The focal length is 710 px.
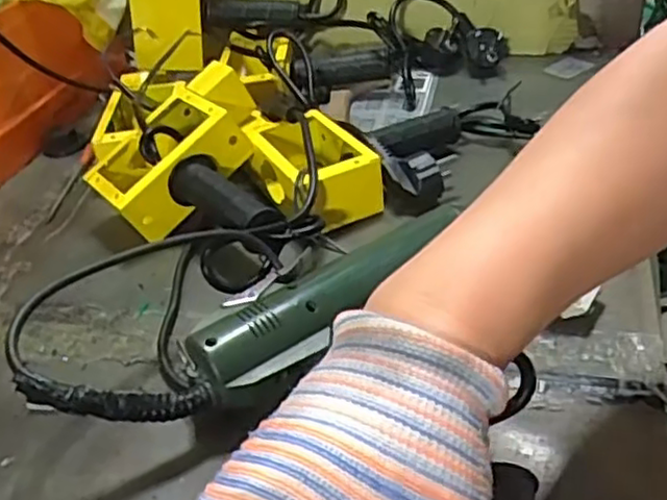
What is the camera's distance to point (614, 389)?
1.139 feet

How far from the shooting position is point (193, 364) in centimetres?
34.3

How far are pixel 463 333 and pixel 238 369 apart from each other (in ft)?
0.564

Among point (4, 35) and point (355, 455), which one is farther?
point (4, 35)

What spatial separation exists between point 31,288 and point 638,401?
368 mm

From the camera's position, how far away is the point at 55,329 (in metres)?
0.429

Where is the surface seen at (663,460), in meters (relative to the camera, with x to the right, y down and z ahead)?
(0.146, 0.094, 0.315)

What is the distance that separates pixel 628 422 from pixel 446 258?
0.178 meters

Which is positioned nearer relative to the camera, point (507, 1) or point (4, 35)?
point (4, 35)

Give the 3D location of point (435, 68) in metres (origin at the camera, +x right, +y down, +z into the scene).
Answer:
(0.095, -0.170, 0.664)

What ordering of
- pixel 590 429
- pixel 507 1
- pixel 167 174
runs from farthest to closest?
pixel 507 1
pixel 167 174
pixel 590 429

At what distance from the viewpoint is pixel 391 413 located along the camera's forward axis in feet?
0.570

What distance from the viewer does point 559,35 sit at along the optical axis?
0.663 metres

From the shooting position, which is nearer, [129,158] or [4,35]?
[129,158]

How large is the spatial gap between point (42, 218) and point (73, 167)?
0.070m

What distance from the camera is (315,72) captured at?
63.1cm

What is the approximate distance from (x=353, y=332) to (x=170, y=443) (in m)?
0.192

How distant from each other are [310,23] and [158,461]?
0.464m

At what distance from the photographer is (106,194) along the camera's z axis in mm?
479

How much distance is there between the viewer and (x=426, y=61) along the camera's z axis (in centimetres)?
66.4

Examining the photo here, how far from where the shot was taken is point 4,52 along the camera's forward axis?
57.1cm

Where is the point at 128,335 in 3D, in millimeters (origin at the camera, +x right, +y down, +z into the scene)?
(-121, 51, 419)

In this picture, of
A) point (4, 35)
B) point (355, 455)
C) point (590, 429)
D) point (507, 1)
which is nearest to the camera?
point (355, 455)
